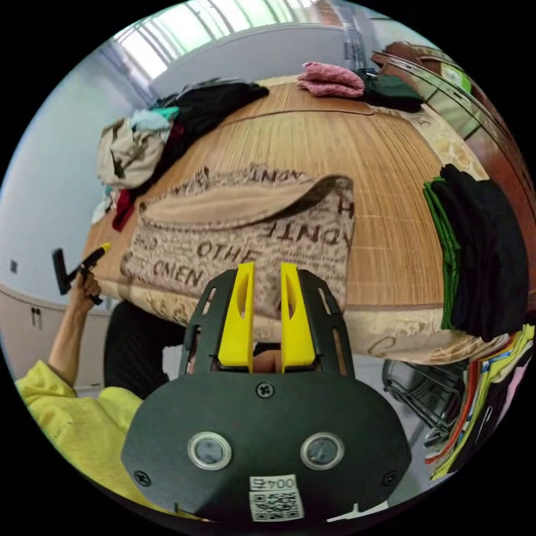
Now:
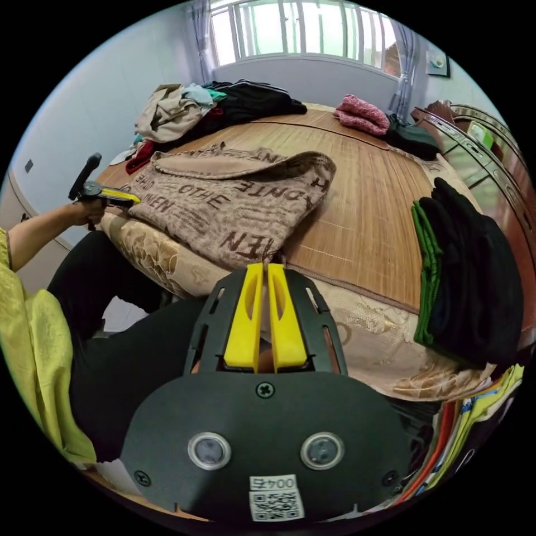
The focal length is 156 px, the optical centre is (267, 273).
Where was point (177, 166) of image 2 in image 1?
[176, 218]
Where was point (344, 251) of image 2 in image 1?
[381, 275]
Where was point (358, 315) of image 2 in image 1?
[399, 328]
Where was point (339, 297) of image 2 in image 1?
[384, 319]
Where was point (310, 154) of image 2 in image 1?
[327, 178]
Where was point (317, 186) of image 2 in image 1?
[343, 211]
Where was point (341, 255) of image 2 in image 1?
[380, 281]
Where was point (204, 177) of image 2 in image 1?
[216, 228]
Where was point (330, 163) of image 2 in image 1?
[349, 183]
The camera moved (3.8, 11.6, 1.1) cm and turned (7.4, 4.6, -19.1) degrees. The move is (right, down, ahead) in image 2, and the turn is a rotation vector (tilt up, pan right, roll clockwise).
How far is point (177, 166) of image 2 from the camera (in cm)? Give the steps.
Match in image 1: (176, 218)
Lens distortion: too large to triangulate
Depth ≈ 31.4 cm
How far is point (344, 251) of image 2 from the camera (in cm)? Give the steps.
Match in image 1: (381, 275)
Lens distortion: too large to triangulate
Depth ≈ 20.2 cm
